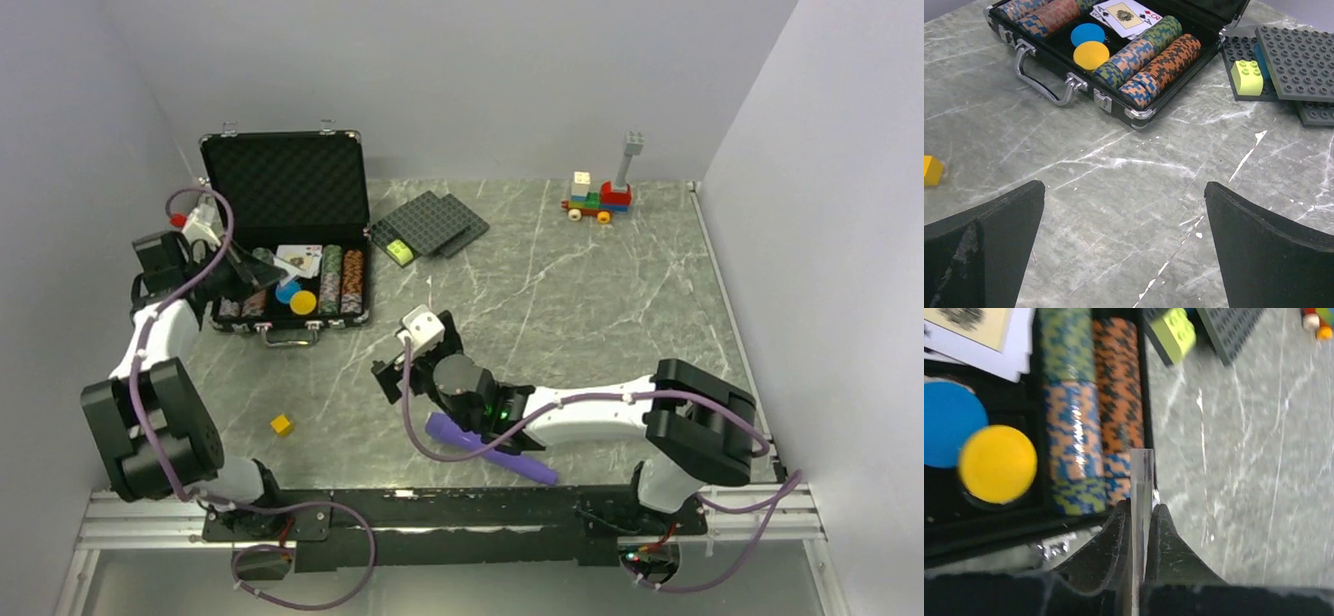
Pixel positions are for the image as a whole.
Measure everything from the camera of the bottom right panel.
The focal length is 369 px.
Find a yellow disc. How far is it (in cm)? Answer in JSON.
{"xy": [997, 463], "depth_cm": 23.4}
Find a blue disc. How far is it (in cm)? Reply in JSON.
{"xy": [937, 422], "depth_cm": 20.9}
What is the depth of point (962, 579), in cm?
3.4
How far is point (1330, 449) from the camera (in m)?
0.740
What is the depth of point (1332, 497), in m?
0.743
